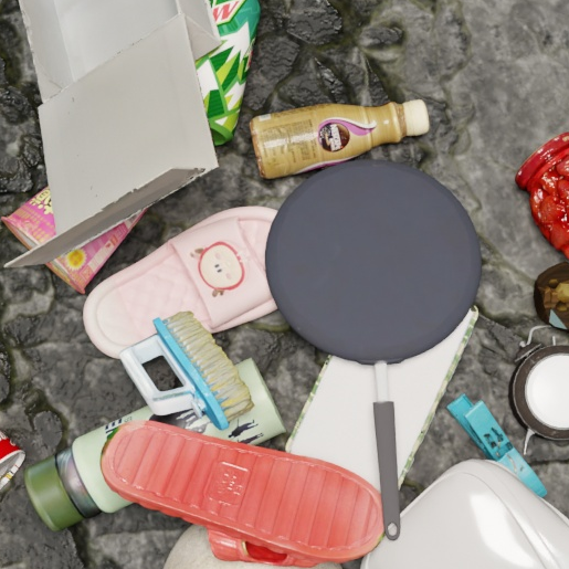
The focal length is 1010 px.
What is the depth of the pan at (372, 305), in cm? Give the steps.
Edges: (266, 242), (401, 530)
Real span across the view ≈ 28.4 cm
Span in the image = √((401 - 266)² + (530 - 242)²) = 318 px
Depth = focal length × real span / span in the image = 1010 × 28.4 / 318 = 90.2 cm
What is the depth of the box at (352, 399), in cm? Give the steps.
Edges: (477, 310), (399, 480)
Real span across the view ≈ 17.5 cm
Span in the image = √((477 - 399)² + (480 - 310)²) = 187 px
Depth = focal length × real span / span in the image = 1010 × 17.5 / 187 = 94.5 cm
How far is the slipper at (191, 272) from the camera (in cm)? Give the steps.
Edges: (83, 322), (264, 255)
Real span across the view ≈ 18.0 cm
Span in the image = √((264 - 83)² + (322 - 255)²) = 193 px
Depth = focal length × real span / span in the image = 1010 × 18.0 / 193 = 94.2 cm
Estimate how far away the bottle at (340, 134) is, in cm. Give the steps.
Edges: (254, 151), (429, 116)
Real span across the view ≈ 16.9 cm
Span in the image = √((429 - 254)² + (151 - 116)²) = 178 px
Depth = focal length × real span / span in the image = 1010 × 16.9 / 178 = 95.9 cm
